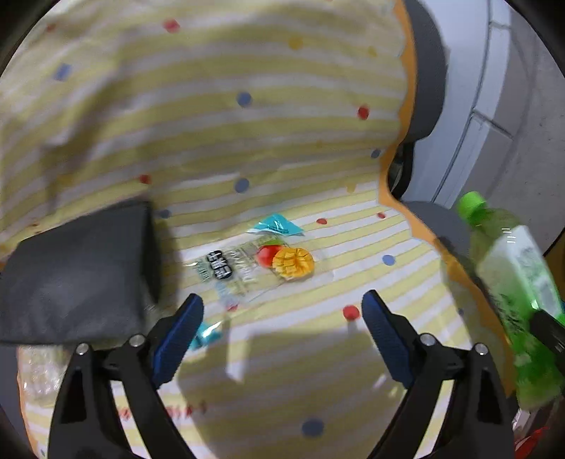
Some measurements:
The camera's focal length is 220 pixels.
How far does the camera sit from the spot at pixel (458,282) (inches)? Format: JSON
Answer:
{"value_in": 7.1}
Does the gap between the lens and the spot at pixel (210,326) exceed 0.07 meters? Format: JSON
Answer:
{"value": true}
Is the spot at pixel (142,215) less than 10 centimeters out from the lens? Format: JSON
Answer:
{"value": false}
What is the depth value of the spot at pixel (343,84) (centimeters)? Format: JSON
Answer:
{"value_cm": 15.7}
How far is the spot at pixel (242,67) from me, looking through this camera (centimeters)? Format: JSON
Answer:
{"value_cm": 11.9}
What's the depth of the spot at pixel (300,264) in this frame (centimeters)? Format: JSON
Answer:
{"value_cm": 19.1}
